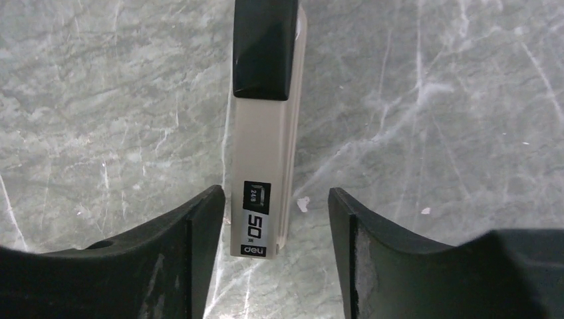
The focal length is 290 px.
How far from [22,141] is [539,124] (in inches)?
12.84

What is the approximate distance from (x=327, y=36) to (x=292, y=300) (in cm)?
16.6

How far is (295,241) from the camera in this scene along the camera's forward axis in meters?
0.179

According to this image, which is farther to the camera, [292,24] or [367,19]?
[367,19]

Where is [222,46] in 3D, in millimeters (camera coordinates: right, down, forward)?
(-40, -70, 180)

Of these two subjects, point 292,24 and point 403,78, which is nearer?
point 292,24

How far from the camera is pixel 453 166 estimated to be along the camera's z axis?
7.03 inches

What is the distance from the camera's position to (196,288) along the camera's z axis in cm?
9.4

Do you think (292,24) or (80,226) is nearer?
(292,24)

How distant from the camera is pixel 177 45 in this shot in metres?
0.180

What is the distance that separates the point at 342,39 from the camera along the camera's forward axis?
0.179 m

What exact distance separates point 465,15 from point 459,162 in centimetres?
9.2

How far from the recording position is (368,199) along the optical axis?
0.179m

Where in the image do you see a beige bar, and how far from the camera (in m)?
[266, 153], 0.135 m

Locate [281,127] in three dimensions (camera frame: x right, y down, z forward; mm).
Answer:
(-3, -14, 134)

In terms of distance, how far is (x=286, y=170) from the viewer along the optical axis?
0.155 metres

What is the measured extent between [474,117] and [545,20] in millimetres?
76

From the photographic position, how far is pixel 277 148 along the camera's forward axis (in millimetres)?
135
